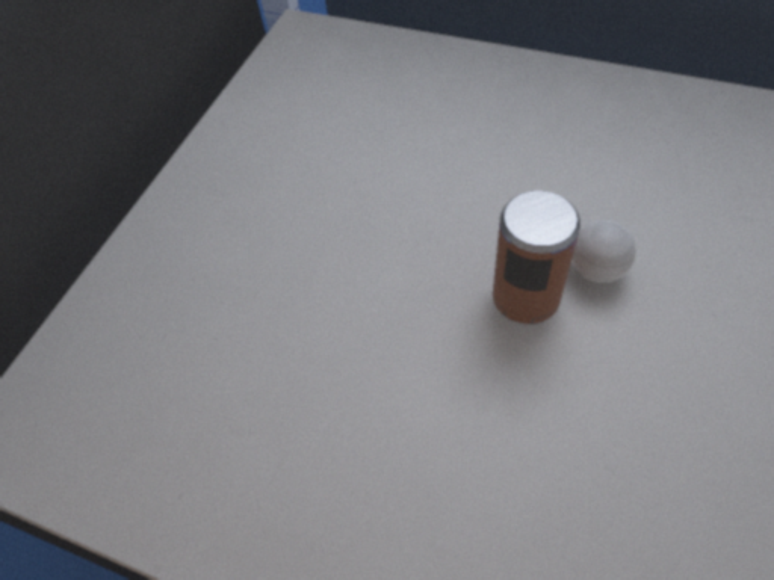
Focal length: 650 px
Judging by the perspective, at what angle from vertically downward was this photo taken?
34°
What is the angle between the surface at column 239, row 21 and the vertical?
0°
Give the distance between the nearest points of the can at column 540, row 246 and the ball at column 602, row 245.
1.7 cm
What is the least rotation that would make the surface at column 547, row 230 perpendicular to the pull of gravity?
0°
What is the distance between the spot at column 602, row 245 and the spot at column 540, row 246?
10.6 cm
